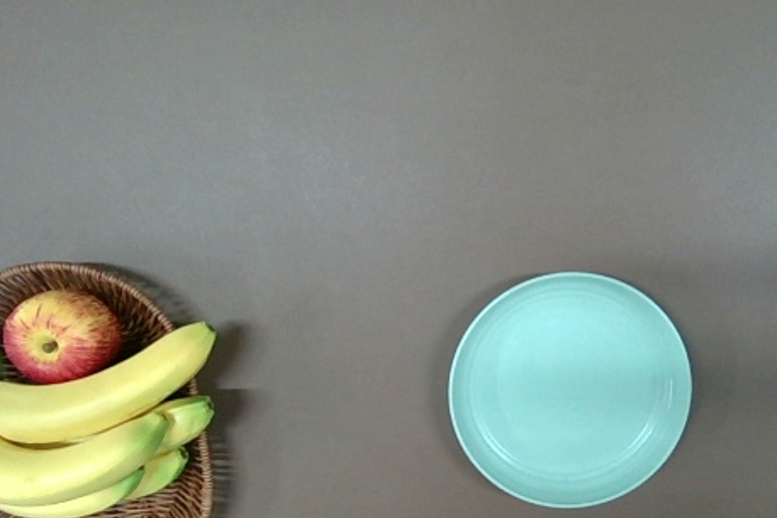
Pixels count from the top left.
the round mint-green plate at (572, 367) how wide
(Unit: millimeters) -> That'd be about 199 millimeters.
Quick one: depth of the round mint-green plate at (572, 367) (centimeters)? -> Maybe 55.3 centimeters.
